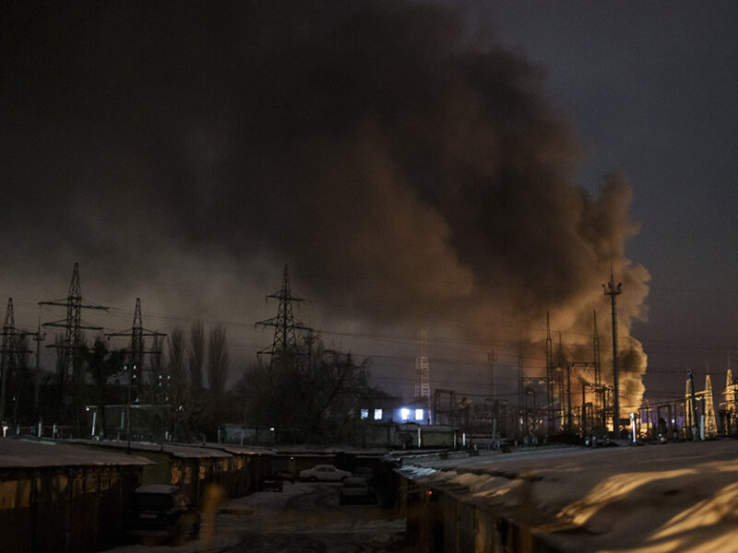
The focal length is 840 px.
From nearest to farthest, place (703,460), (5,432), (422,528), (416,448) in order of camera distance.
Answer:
(703,460), (422,528), (5,432), (416,448)

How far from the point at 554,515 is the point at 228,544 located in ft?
57.5

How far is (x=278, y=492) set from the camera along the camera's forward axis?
52.0 meters

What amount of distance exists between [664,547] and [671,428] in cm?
4004

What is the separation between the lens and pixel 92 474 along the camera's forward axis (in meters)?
24.1

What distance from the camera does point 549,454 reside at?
1045 inches

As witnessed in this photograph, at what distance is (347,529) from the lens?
3085 cm

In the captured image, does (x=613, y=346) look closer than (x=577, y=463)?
No

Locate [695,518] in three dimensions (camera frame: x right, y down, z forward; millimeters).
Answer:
(2664, 1979, 6946)

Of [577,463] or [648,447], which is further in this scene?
[648,447]

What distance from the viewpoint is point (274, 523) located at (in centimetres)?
3287

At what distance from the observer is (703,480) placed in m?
7.91

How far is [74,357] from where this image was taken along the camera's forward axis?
6899 centimetres

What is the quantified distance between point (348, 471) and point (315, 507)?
28.8 metres

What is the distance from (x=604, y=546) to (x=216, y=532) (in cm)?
2382

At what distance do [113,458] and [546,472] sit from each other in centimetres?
1758

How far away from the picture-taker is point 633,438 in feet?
167

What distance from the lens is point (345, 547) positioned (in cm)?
2512

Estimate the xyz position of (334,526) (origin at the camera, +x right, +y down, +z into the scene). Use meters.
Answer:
(-1.32, 9.51, 31.87)

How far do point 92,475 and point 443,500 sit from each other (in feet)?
35.2

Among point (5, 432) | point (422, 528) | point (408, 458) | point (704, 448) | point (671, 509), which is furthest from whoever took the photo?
point (5, 432)

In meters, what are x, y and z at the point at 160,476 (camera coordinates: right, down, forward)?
(-8.46, 8.08, 33.73)

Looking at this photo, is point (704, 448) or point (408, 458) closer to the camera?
point (704, 448)
